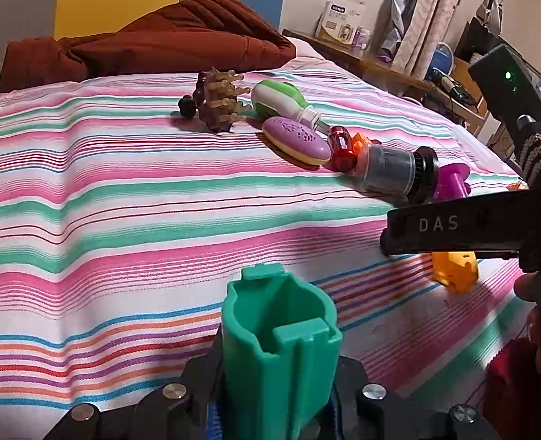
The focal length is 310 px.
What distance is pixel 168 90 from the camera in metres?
0.350

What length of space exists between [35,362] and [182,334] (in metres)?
0.070

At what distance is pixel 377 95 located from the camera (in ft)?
1.980

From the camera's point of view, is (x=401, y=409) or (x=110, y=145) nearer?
(x=401, y=409)

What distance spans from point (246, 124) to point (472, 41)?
7.975 feet

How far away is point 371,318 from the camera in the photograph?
5.99 inches

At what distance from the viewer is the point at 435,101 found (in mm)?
1586

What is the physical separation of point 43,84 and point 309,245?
0.442m

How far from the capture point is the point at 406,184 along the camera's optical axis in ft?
0.808

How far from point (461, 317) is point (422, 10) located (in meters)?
1.754

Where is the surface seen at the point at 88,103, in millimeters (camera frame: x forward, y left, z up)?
(273, 193, 129)

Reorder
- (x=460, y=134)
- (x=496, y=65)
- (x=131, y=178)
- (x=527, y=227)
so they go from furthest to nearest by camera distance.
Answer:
(x=460, y=134) → (x=131, y=178) → (x=496, y=65) → (x=527, y=227)

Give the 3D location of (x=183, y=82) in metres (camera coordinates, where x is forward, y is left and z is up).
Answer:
(0.383, 0.118, 0.191)

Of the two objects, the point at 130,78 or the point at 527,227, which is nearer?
the point at 527,227

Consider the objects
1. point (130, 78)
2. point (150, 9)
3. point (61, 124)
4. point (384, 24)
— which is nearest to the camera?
point (61, 124)

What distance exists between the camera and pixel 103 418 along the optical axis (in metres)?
0.060

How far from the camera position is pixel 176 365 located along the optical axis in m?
0.109

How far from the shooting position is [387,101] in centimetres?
59.4

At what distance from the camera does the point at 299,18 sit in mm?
1226

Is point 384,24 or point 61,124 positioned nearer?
point 61,124

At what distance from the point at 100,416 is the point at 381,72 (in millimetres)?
1191

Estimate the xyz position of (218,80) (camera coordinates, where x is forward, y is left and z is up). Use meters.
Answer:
(0.263, 0.048, 0.130)

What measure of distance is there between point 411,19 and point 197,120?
1.617m
